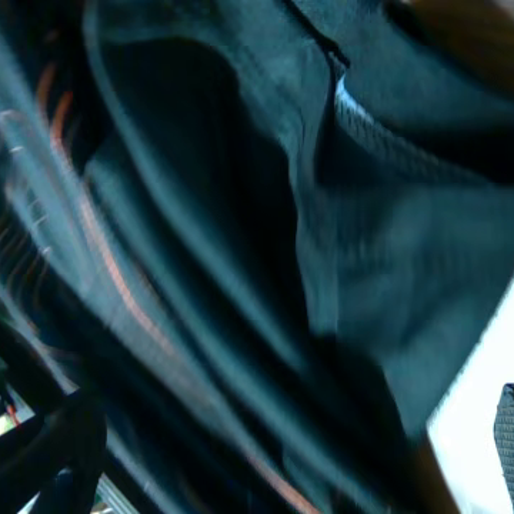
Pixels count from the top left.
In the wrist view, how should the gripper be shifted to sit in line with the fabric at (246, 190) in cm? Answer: left 1.4; up 3.5
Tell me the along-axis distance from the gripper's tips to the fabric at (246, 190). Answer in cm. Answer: 4.9
